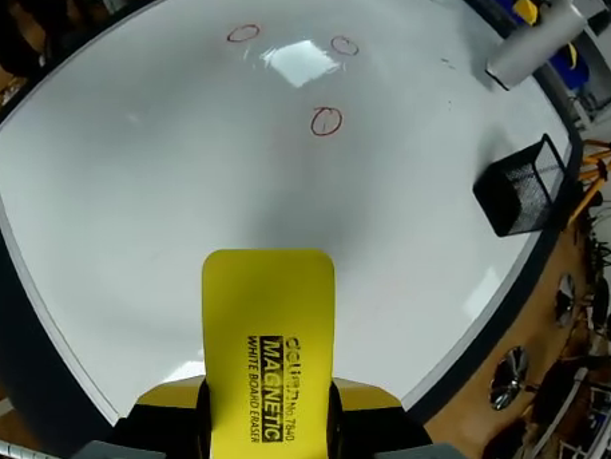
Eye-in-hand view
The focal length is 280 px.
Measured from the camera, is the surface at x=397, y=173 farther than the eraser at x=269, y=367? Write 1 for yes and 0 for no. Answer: 1
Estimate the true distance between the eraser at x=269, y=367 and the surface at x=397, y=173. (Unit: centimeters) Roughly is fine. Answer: 23 centimeters.
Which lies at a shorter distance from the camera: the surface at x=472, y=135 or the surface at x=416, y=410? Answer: The surface at x=416, y=410.
